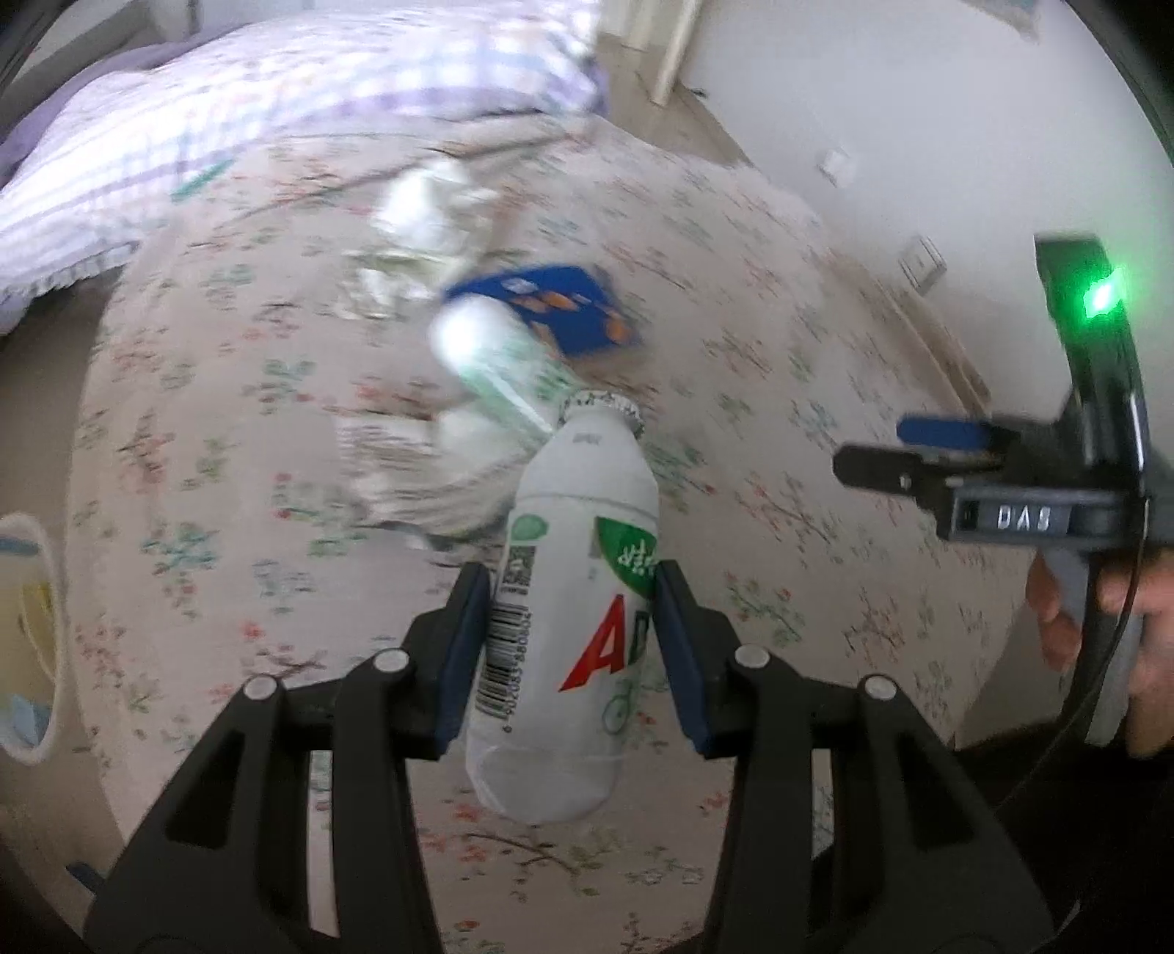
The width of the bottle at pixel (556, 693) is 4cm.
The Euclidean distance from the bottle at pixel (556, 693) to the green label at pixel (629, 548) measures 4cm.
